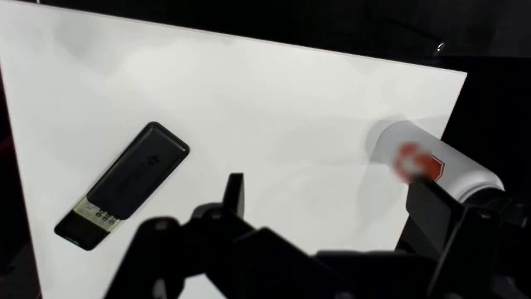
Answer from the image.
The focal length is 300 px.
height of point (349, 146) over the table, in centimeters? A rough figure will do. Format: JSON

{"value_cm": 0}

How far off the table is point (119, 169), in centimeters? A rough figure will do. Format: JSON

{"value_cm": 2}

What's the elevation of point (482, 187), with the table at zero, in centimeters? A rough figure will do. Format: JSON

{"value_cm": 22}

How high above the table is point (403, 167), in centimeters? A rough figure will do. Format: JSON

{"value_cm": 11}

